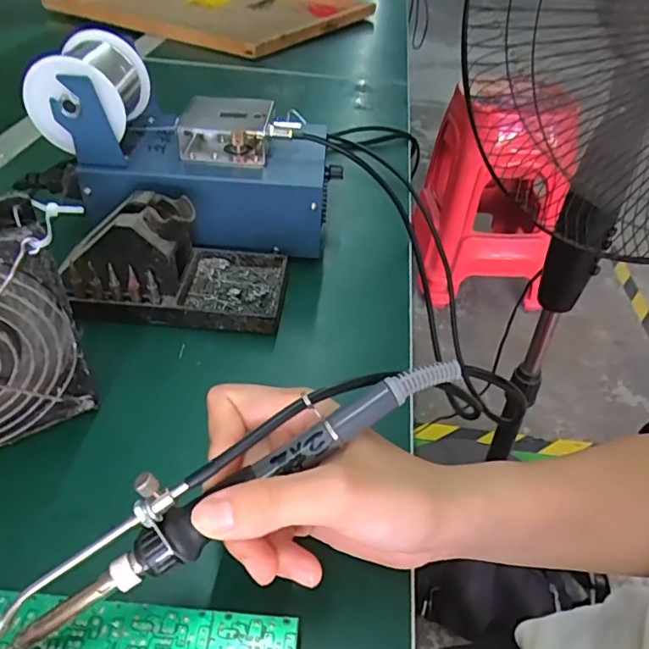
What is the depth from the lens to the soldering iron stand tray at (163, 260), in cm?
38.3
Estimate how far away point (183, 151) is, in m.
0.379
